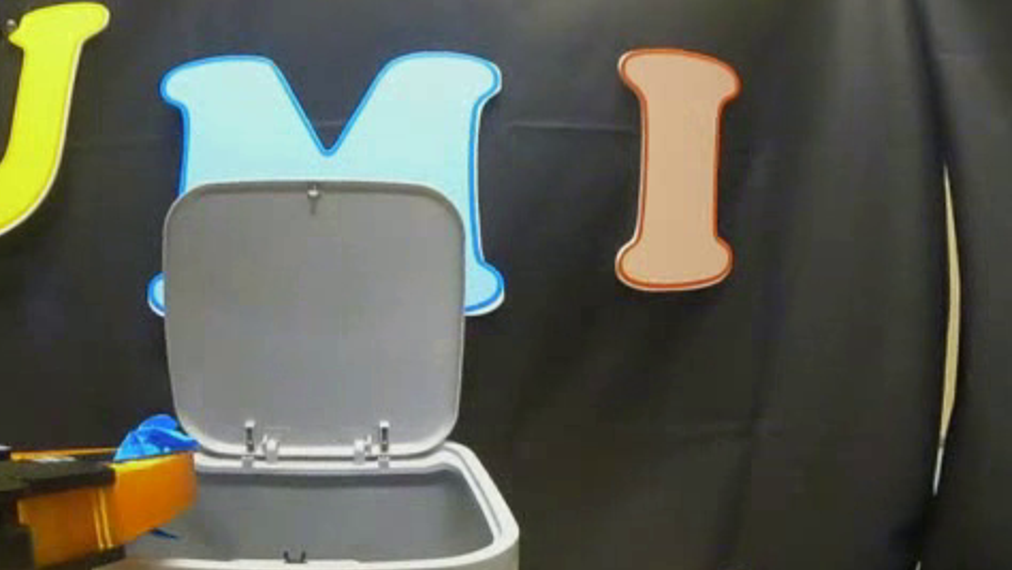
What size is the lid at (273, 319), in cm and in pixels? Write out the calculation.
Real size ≈ 19.3 cm
Edges: (165, 319), (462, 319)
Size in pixels = 462 − 165 = 297 px
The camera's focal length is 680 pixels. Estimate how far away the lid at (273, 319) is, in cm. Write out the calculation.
Depth = focal length × real size ÷ size in pixels = 680 × 19.3 ÷ 297 = 44.2 cm
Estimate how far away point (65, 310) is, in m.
0.602
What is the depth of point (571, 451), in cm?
72.7
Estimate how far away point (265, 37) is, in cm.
59.5
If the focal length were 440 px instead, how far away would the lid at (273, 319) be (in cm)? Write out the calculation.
Depth = focal length × real size ÷ size in pixels = 440 × 19.3 ÷ 297 = 28.6 cm
